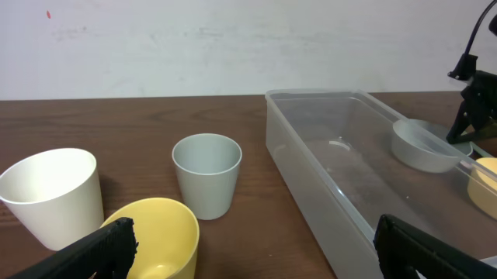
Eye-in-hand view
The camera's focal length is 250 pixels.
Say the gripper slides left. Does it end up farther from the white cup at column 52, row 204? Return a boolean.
false
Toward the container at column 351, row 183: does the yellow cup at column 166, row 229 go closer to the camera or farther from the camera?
farther
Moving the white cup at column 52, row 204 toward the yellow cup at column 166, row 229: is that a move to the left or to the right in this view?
right
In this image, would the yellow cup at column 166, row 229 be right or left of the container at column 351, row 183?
left
